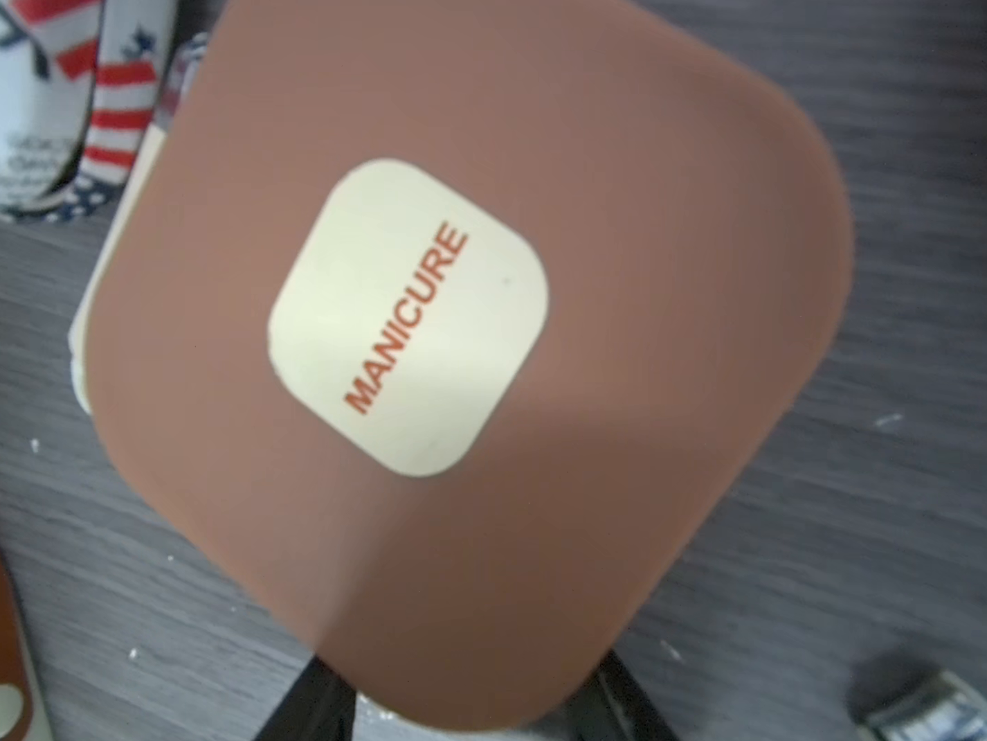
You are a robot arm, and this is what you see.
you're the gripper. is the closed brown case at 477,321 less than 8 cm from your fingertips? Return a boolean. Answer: true
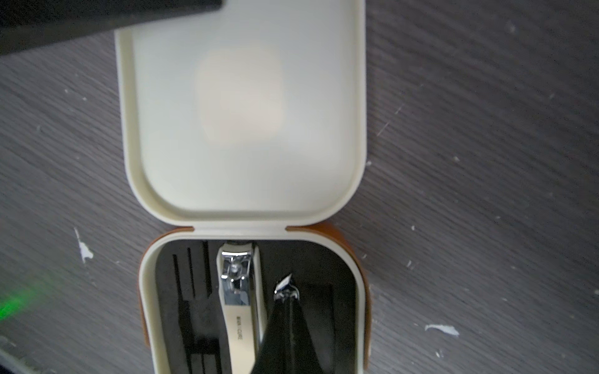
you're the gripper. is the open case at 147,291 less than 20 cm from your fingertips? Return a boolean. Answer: true
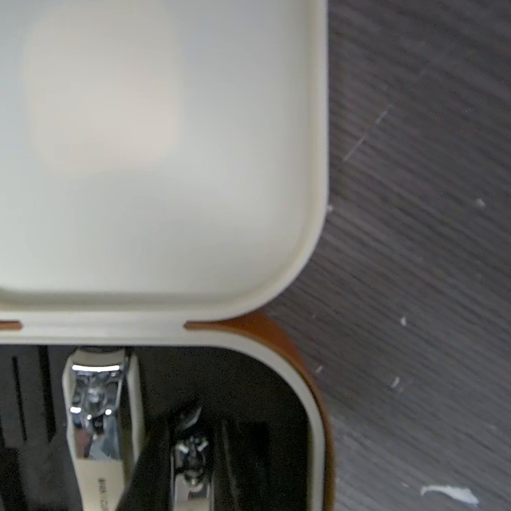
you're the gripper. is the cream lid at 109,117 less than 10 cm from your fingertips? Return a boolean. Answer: true
